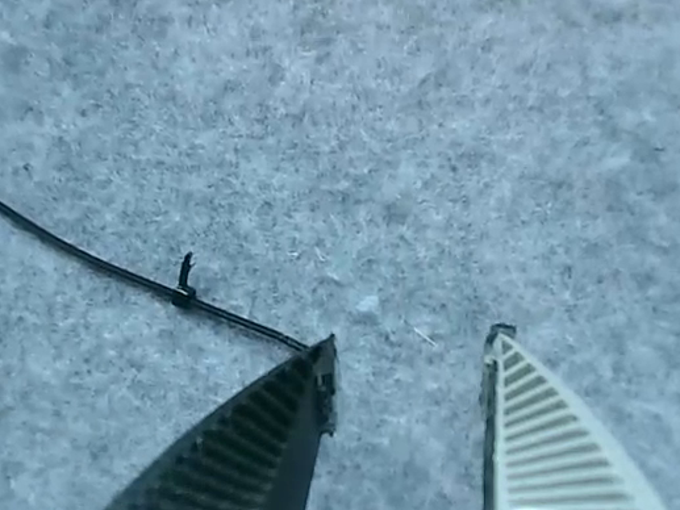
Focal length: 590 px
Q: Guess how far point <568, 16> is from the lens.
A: 12.7 cm from the camera.
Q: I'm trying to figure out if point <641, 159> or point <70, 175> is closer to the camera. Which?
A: It looks like point <641, 159> is nearer.
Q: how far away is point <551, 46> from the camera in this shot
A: Approximately 12.8 cm.
